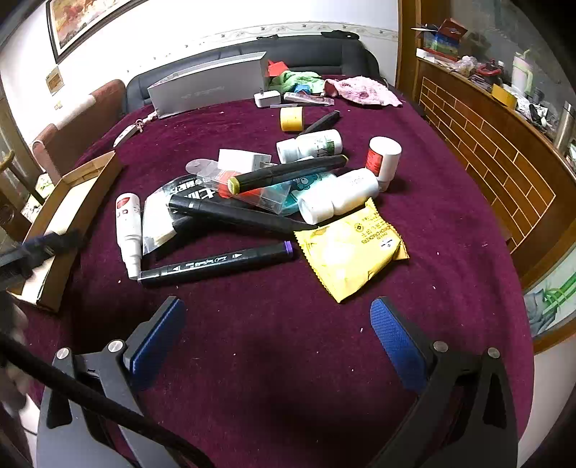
Input: What's the camera's distance to the slim white spray bottle at (129, 230)? Roughly is fine.
Output: Around 19 centimeters
Input: Can you tell how far the grey box at (209, 86) is from the camera? Roughly is fine.
Output: Around 39 centimeters
Input: How far is the point at (343, 58) from me, looking through this camera? Roughly is fine.
Output: Around 103 centimeters
Input: How far is the red label at (373, 160) from where the picture was taken? Roughly is fine.
Output: Around 19 centimeters
Input: Tell me the distance from the viewpoint to the point at (160, 375). Roughly is fine.
Output: Around 13 centimeters
Input: For this image, determine the depth of the yellow cracker packet at (351, 250). Roughly is fine.
Output: Around 16 centimeters
Input: Which of the point at (189, 359) or the point at (381, 100) is the shorter distance from the camera?
Output: The point at (189, 359)
